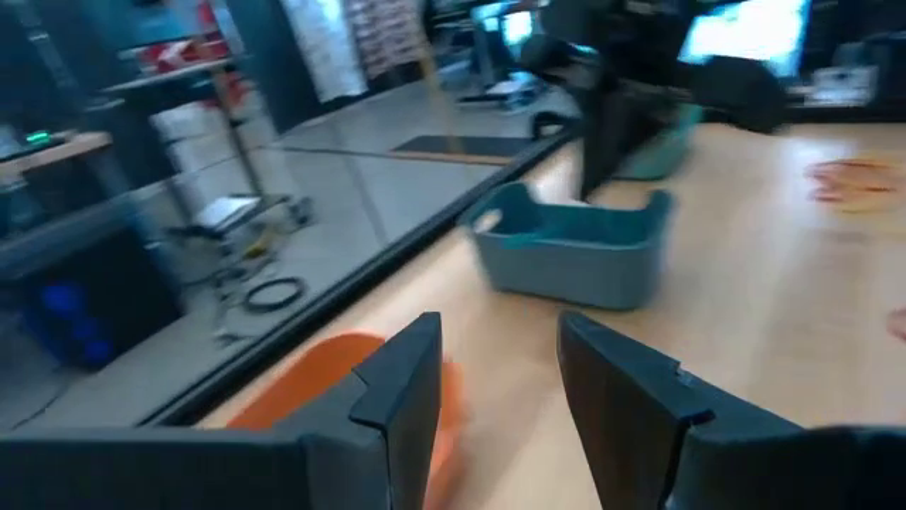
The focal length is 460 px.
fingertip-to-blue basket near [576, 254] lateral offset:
3 inches to the right
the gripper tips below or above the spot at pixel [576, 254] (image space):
below
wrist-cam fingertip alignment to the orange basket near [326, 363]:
3 inches to the left and 4 inches down
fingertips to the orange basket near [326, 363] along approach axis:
5 inches
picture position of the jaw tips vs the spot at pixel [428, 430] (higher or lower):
higher
